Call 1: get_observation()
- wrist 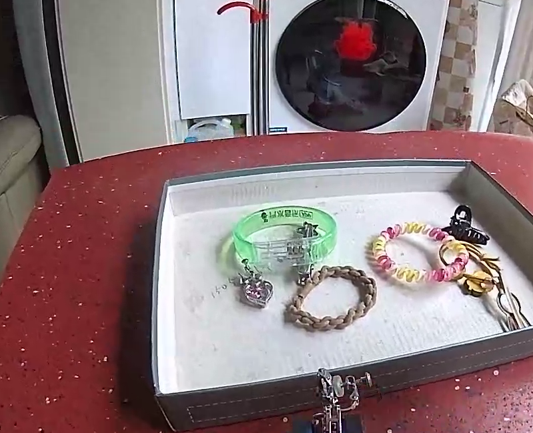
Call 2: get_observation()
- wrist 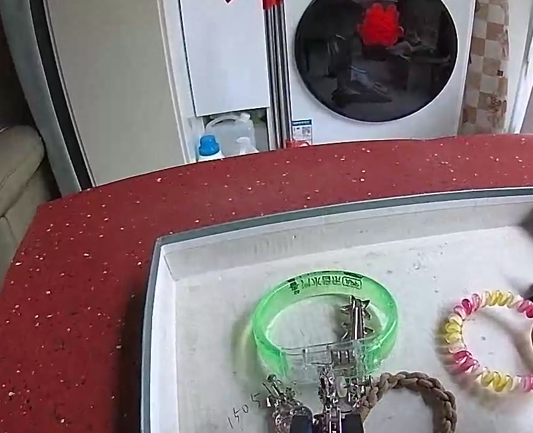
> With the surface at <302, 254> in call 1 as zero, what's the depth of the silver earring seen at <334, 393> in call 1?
-14.7 cm
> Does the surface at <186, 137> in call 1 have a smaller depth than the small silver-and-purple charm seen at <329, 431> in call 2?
nope
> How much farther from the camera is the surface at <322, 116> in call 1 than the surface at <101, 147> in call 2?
39.6 cm
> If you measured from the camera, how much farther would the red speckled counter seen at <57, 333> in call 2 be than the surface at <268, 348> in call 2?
6.4 cm
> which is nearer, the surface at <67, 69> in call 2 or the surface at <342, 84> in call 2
the surface at <67, 69> in call 2
